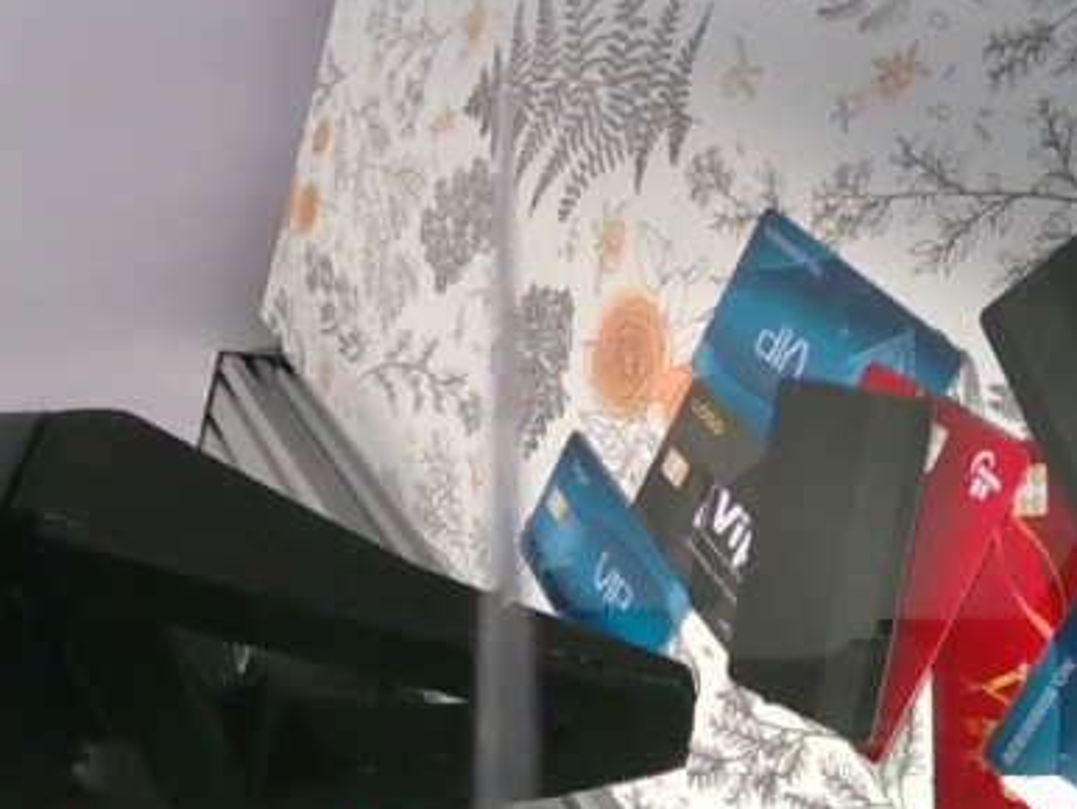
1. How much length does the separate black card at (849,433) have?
Judging from the image, the separate black card at (849,433) is about 84 millimetres long.
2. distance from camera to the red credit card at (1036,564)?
The estimated depth of the red credit card at (1036,564) from the camera is 257 millimetres.
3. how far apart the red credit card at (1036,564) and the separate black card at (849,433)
The 3D distance between the red credit card at (1036,564) and the separate black card at (849,433) comes to 62 millimetres.
